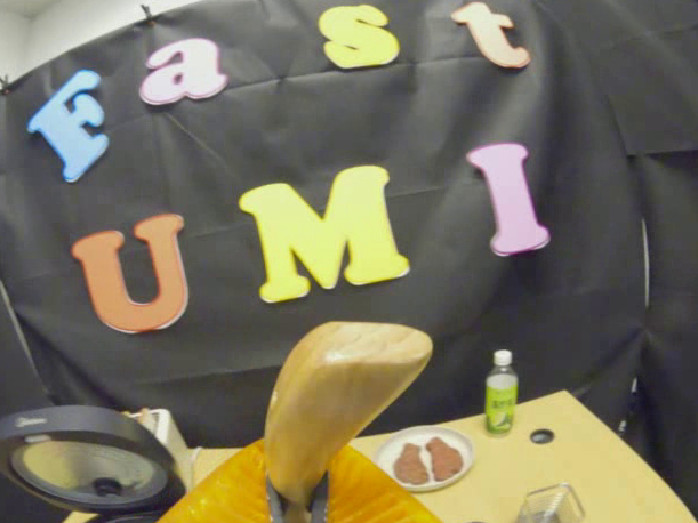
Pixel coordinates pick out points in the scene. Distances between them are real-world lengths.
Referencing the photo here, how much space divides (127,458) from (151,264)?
62.1 cm

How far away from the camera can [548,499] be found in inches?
14.22

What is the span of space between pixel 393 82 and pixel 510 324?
2.486 feet

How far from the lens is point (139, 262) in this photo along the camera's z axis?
80.3cm

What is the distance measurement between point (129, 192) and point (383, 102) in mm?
693

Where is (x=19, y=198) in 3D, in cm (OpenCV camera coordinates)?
(-91.2, -24.2, 71.4)

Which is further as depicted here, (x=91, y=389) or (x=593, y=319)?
(x=593, y=319)

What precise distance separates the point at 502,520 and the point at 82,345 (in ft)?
3.49

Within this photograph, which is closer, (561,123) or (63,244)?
(63,244)

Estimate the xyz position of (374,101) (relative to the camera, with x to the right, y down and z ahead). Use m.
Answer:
(0.079, -0.462, 0.851)

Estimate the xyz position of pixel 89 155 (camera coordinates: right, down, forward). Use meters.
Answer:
(-0.659, -0.341, 0.751)

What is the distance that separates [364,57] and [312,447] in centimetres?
101.3

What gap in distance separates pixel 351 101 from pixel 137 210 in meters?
0.62

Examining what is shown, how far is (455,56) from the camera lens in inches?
33.32

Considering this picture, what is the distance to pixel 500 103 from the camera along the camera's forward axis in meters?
0.85

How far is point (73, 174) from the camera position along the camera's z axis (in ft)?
2.43

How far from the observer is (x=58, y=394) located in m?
0.75

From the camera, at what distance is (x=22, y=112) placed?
0.69 m

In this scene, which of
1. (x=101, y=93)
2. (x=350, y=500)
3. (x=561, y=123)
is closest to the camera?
(x=350, y=500)

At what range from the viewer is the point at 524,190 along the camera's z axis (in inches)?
33.79

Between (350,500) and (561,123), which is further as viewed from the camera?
(561,123)

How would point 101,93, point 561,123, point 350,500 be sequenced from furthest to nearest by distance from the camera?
1. point 561,123
2. point 101,93
3. point 350,500

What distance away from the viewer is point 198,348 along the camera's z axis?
2.716 feet
